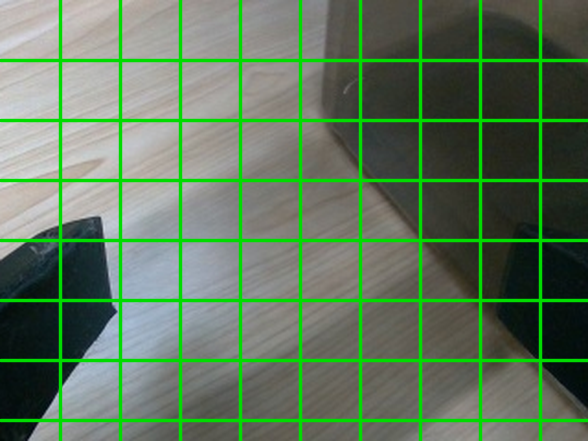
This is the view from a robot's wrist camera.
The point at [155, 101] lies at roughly 16.2 centimetres from the camera.
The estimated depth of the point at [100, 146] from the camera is 15.1 centimetres.
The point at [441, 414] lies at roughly 12.2 centimetres from the camera.
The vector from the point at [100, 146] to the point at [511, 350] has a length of 16.3 centimetres.
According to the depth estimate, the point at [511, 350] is 13.2 centimetres from the camera.
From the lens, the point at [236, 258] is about 13.7 centimetres away.
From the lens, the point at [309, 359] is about 12.5 centimetres away.
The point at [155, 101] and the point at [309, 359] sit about 11.8 centimetres from each other.
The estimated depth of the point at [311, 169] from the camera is 15.5 centimetres.
